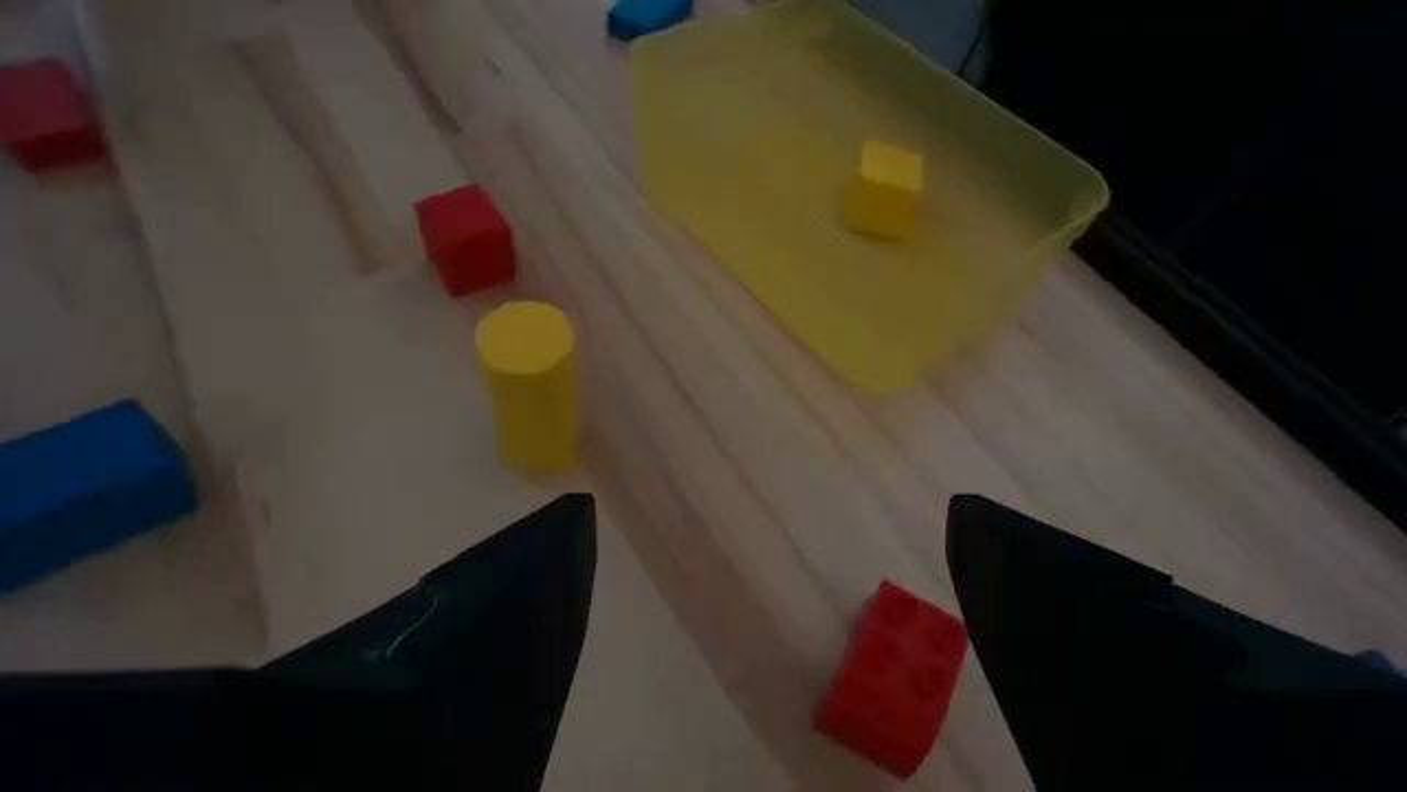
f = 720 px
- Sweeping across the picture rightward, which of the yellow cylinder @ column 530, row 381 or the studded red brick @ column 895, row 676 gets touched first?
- the yellow cylinder
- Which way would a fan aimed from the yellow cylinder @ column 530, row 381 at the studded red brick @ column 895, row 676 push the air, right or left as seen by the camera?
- right
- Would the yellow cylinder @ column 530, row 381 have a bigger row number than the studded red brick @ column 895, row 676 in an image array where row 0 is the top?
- no
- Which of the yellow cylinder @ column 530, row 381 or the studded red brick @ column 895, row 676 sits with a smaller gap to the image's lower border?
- the studded red brick
